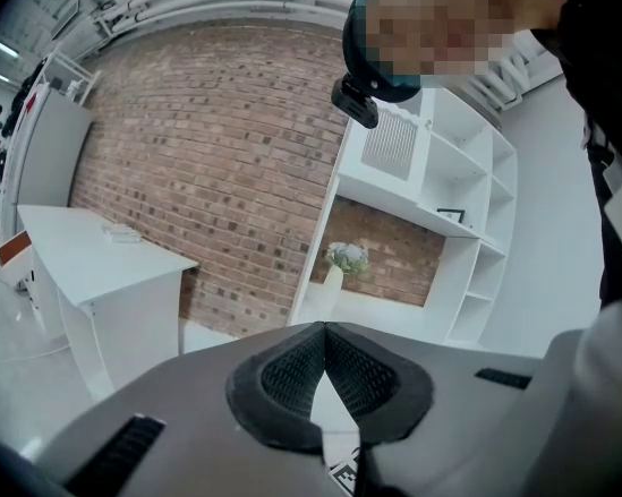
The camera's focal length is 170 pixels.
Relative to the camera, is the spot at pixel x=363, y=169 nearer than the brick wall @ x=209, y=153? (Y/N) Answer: Y
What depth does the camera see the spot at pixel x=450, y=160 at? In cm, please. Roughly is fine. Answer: Approximately 59 cm.
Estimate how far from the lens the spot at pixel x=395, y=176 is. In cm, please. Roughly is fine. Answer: 50 cm, roughly.
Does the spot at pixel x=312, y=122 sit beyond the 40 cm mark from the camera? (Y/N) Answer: Y
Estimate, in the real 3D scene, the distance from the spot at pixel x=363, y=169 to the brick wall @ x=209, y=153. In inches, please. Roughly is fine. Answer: Looks like 31 in.
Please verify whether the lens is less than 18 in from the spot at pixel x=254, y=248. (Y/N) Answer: N
